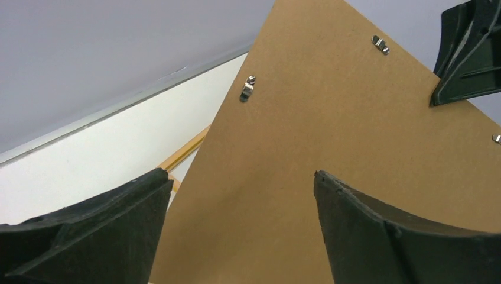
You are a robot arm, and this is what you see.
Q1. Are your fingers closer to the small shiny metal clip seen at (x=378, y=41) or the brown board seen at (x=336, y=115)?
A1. the brown board

